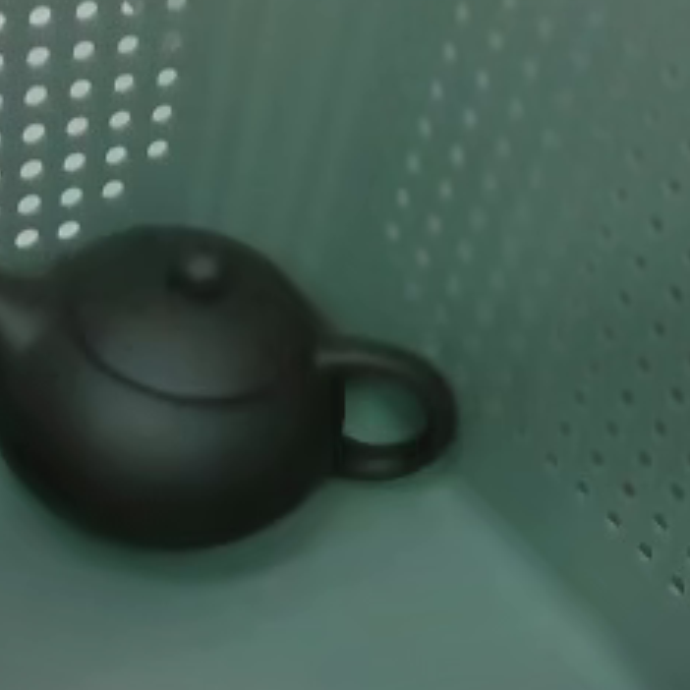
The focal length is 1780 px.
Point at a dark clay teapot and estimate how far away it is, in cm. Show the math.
Pixel: (163, 375)
Edge pixels: (179, 229), (246, 531)
Size in pixels = √((246 - 179)² + (531 - 229)²) = 309 px
Physical size ≈ 7.3 cm
Distance = focal length × physical size / size in pixels = 1780 × 7.3 / 309 = 42.1 cm
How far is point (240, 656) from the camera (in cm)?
39.1
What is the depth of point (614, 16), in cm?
35.1
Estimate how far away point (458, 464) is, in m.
0.441
